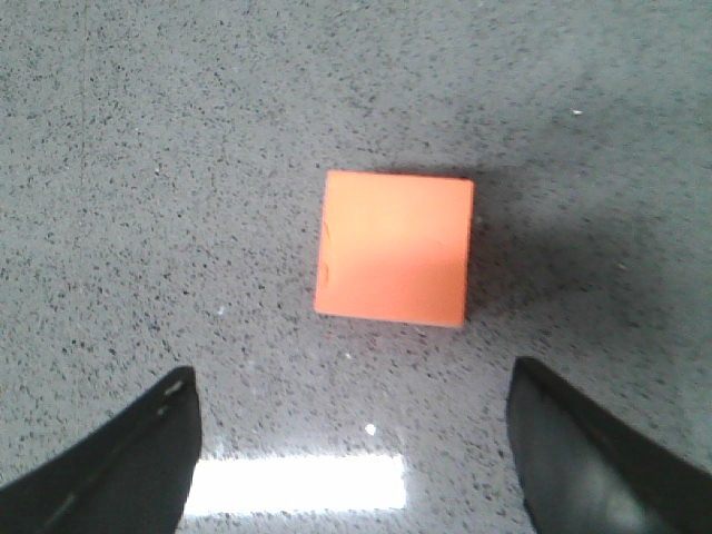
Teleop here, how wide is the orange cube at pixel (394,247) so I can set the jaws (centimeters)? Round it.
Approximately 6 centimetres.
What is the distance between the camera and the orange cube at pixel (394,247) (centimeters)? Round it.
Approximately 22 centimetres.
